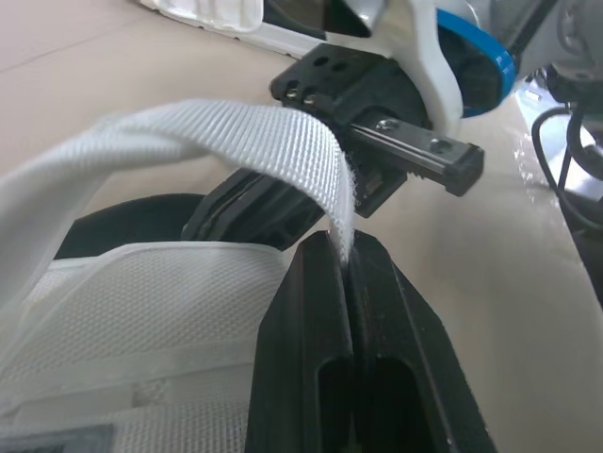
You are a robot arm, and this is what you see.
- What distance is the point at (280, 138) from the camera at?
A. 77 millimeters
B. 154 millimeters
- A.
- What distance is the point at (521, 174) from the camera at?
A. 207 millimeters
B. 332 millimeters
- B.
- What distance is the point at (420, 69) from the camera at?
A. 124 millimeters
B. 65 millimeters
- A.
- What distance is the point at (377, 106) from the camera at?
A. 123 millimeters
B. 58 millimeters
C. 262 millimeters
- A.
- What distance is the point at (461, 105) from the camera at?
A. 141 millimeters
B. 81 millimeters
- A.
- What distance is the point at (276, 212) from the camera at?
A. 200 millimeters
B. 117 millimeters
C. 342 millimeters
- B.
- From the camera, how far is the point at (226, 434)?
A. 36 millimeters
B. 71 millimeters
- B.
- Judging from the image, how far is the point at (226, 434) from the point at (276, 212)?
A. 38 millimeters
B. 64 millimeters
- B.
